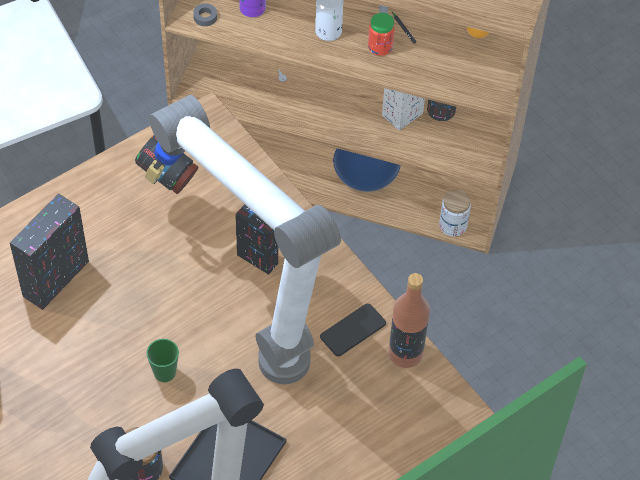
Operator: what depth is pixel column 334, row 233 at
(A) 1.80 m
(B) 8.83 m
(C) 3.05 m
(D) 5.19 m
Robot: C
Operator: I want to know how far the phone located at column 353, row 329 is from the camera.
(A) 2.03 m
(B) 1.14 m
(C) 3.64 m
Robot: C
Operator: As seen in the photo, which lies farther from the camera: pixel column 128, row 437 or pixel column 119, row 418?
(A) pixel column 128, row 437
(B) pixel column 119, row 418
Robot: B
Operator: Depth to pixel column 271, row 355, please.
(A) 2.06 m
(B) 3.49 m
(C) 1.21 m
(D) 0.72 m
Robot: B
